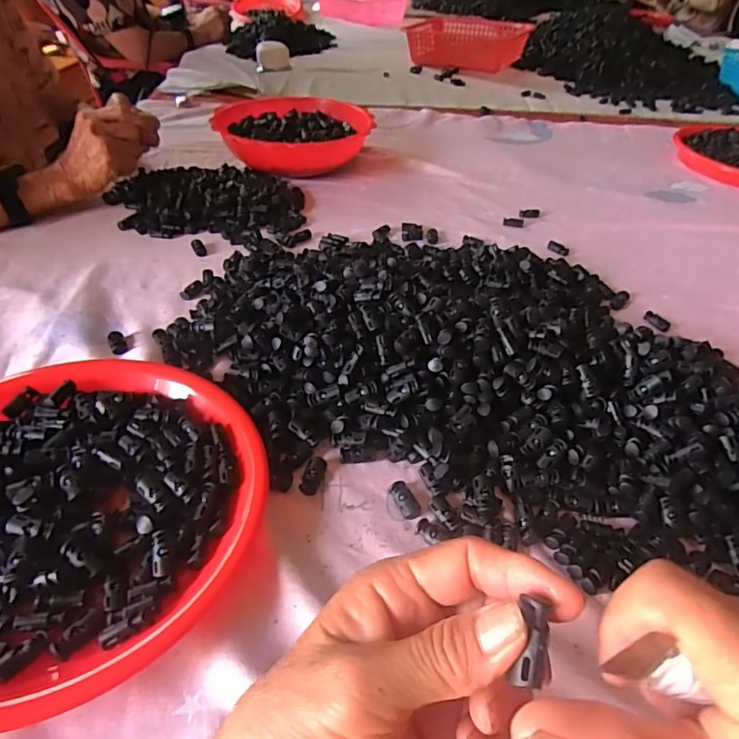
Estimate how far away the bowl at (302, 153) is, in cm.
83.6
